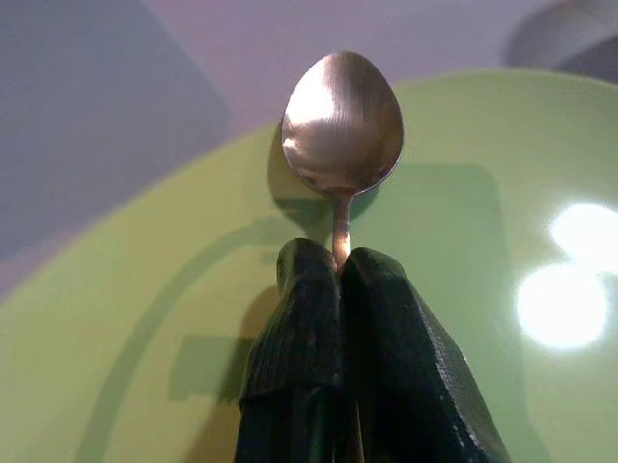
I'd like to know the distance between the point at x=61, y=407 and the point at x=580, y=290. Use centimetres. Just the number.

14

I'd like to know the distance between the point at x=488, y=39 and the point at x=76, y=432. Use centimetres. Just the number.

21

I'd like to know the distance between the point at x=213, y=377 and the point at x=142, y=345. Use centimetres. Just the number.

2

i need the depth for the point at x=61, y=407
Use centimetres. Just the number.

9

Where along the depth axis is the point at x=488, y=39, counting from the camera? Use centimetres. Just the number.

18

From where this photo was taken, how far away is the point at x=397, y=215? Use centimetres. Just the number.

12

